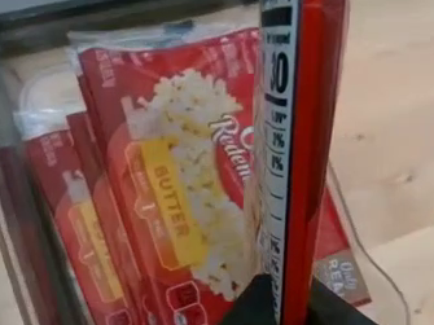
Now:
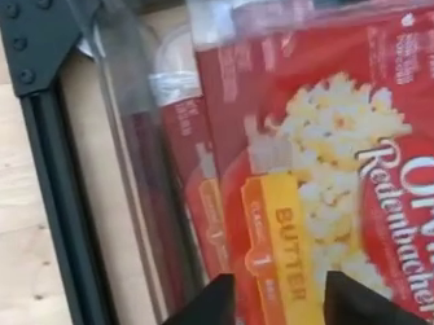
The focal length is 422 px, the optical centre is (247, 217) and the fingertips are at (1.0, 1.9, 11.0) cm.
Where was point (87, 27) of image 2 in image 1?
out of view
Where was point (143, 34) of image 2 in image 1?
[5, 75]
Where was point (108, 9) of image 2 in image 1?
out of view
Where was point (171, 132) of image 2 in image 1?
[37, 165]
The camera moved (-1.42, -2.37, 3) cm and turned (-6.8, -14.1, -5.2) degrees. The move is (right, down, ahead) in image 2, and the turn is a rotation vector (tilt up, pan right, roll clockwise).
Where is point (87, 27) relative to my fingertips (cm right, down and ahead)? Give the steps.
Same point in image 1: out of view, so can't triangulate
Depth by eye ≈ 24.9 cm
Right of the camera ≈ -9.5 cm
Down from the camera ≈ -11.4 cm
Offset = (right, down, depth) - fingertips = (-9.5, -11.4, 24.9) - (1.0, 1.9, 11.0) = (-10.5, -13.3, 13.9) cm
Is that point where the fingertips would close? no
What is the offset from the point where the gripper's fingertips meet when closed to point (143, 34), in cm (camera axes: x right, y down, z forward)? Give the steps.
Same point in image 1: (5, 75)
Lens distortion: small
Corrected for the turn = (5, 75) rotated by (6.8, 14.1, 5.2) degrees = (135, 18)
Shift in y = 18 - 34 = -16 px
Pixels from centre = 18 - 217 = -199 px
Depth = (focal length × move down - pixels from centre × move ahead) / shift = (422 × (-2.37) - (-199) × 3) / (-16) = (-1000.14 - (-597)) / (-16) = -403.14 / (-16) = 25.2 cm
Right of the camera ≈ -6.3 cm
Down from the camera ≈ -11.1 cm
Offset = (right, down, depth) - fingertips = (-6.3, -11.1, 25.2) - (1.0, 1.9, 11.0) = (-7.3, -13.0, 14.2) cm
Is that point where the fingertips would close? no
